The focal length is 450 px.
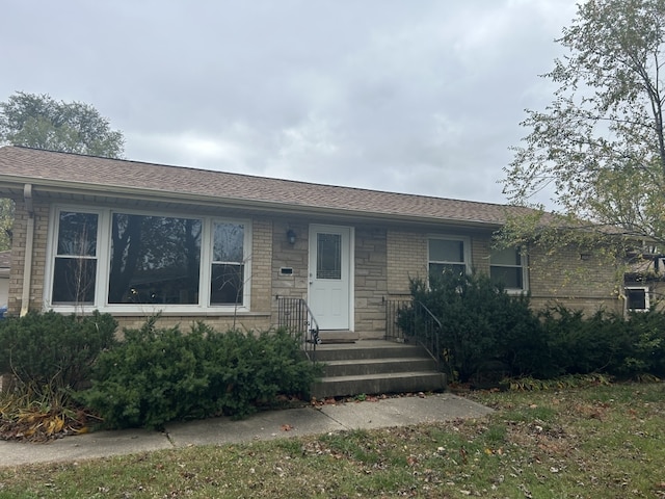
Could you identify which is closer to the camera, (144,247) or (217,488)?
(217,488)

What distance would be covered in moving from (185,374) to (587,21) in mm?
7375

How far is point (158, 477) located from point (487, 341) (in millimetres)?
5041

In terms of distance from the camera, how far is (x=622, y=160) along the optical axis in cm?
671

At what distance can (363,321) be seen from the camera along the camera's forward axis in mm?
8258

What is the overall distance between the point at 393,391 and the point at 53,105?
29.5m

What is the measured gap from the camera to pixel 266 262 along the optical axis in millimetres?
7539

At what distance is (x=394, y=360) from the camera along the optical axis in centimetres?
698

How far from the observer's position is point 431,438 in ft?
14.9

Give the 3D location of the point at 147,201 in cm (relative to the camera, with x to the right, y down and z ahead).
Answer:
(-271, -71, 655)

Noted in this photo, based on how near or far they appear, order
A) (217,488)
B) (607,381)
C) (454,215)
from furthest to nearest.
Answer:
(454,215) → (607,381) → (217,488)

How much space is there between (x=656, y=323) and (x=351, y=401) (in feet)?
20.7

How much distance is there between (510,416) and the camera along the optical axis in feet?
17.6

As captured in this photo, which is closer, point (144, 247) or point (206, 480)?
point (206, 480)

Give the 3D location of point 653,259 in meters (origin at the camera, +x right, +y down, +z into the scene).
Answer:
(5.44, 0.17, 7.60)

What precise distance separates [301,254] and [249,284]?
3.56 feet

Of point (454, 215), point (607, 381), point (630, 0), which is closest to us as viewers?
point (630, 0)

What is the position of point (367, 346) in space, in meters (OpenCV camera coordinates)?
(0.56, 1.56, 7.19)

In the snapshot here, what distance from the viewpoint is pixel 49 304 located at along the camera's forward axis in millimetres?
6348

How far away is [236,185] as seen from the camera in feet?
27.4

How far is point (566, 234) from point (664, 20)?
3269 millimetres

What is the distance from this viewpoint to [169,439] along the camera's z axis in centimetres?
447

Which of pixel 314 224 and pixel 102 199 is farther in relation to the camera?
pixel 314 224
